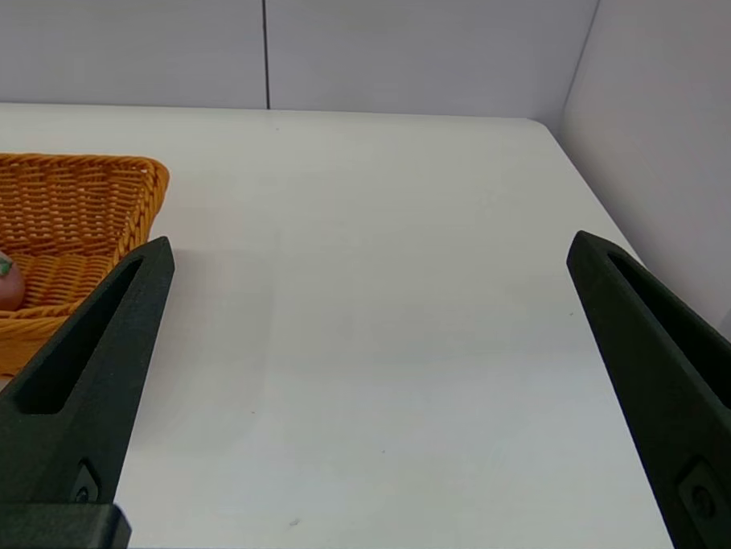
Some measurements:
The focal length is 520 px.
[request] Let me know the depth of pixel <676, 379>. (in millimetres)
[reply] about 87 mm
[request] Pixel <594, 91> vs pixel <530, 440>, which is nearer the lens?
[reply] pixel <530, 440>
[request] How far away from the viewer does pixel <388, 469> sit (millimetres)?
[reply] about 278 mm
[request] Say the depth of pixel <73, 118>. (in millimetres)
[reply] about 602 mm
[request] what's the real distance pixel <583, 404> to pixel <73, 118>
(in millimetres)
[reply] about 621 mm
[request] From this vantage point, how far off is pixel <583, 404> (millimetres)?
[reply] about 322 mm
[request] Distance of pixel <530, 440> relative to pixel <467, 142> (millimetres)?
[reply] about 391 mm
